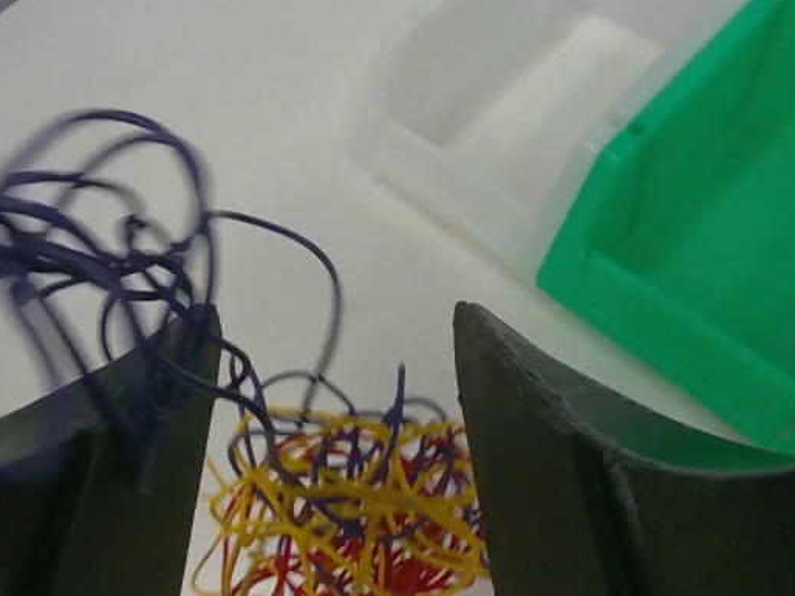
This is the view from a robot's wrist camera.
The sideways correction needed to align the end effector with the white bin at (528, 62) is 0.110 m right.
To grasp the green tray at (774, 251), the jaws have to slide right.
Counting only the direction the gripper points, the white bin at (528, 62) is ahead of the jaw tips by 0.242 m.
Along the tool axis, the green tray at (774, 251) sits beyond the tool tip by 0.102 m.
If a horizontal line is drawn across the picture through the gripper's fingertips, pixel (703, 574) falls below it.
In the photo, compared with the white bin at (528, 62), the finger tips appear lower.
